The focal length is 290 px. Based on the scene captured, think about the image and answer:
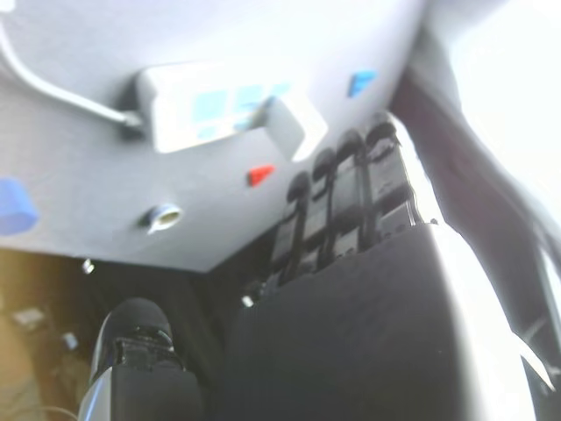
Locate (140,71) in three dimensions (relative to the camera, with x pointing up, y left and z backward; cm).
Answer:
(12.1, 12.6, -22.7)

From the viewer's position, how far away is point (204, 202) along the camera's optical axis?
0.479m

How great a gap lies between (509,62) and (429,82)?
14.4 cm

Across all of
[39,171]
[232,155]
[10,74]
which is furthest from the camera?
[232,155]

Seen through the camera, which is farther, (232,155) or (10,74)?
(232,155)

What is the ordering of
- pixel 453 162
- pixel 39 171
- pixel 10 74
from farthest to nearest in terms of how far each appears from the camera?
pixel 453 162 → pixel 39 171 → pixel 10 74

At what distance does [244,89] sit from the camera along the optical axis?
0.274 m

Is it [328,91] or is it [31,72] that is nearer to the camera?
[31,72]

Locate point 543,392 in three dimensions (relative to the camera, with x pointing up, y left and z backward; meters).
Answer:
(-0.219, -0.315, -0.364)

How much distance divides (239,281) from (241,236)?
0.617 ft

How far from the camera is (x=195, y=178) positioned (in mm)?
404

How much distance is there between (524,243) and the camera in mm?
579

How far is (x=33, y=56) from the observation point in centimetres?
17.3

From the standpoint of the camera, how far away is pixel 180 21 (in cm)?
21.6

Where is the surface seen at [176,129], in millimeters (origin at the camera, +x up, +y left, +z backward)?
(85, 110, -258)

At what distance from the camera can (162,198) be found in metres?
0.392

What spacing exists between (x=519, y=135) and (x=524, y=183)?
9.5 cm

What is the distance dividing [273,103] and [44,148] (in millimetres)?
209

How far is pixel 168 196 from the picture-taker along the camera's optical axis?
1.306ft

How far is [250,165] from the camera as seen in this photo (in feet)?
1.552

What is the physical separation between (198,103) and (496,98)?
51.0 cm

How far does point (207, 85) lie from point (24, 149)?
149 millimetres

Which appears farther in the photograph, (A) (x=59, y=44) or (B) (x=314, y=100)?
(B) (x=314, y=100)
